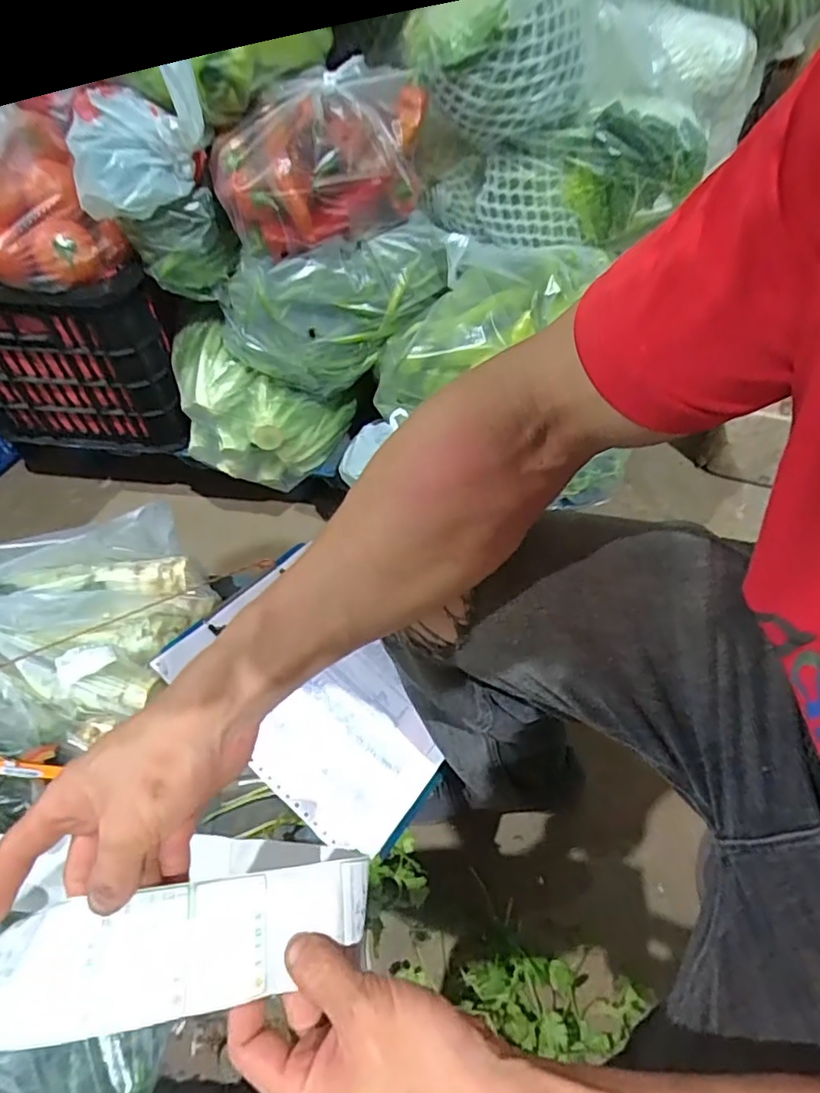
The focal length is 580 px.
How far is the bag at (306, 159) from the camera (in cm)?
64.6
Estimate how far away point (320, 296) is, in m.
0.678
